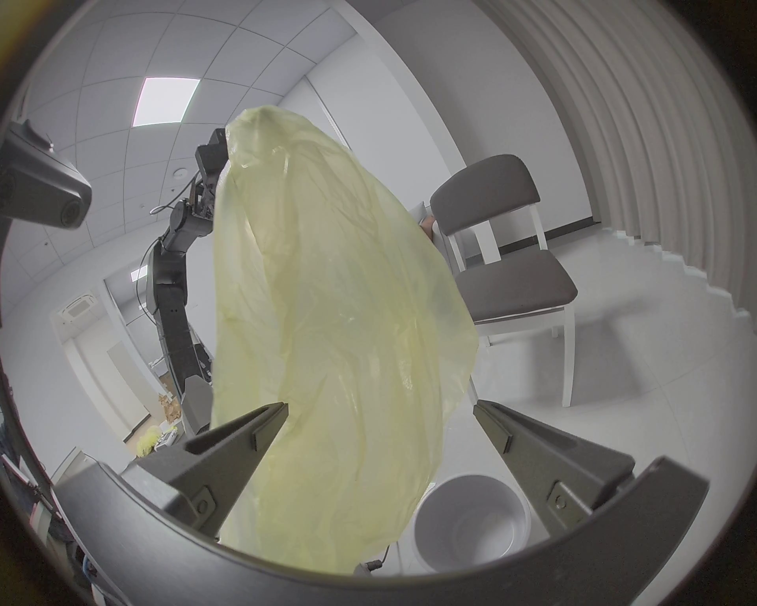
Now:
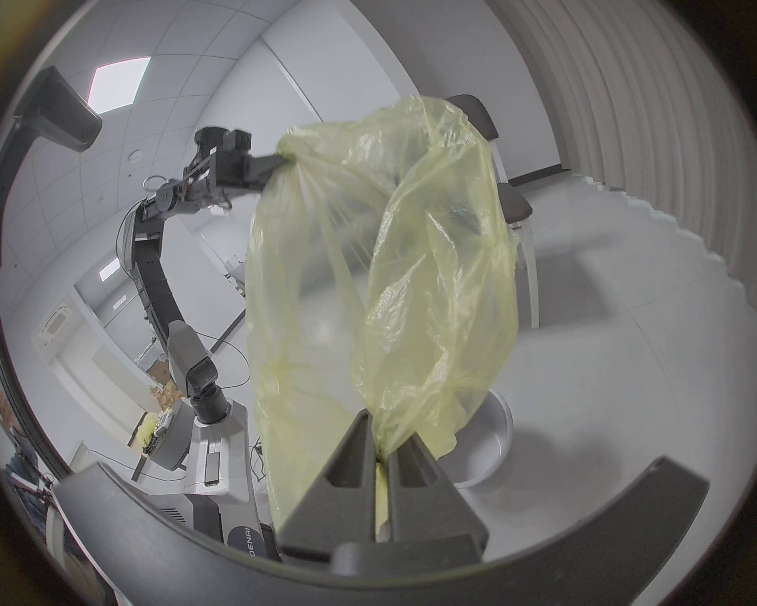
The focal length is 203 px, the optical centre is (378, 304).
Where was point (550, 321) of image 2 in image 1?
[581, 399]
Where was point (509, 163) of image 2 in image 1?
[541, 217]
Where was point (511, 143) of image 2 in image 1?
[543, 196]
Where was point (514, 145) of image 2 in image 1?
[546, 199]
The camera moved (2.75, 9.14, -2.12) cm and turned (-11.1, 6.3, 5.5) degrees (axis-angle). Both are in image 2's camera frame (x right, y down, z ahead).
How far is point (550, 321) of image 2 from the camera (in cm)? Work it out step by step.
Same point in image 1: (581, 399)
Lens distortion: too large to triangulate
Depth ≈ 58.4 cm
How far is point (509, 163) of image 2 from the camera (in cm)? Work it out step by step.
Same point in image 1: (541, 217)
Lens distortion: too large to triangulate
Depth ≈ 150.0 cm
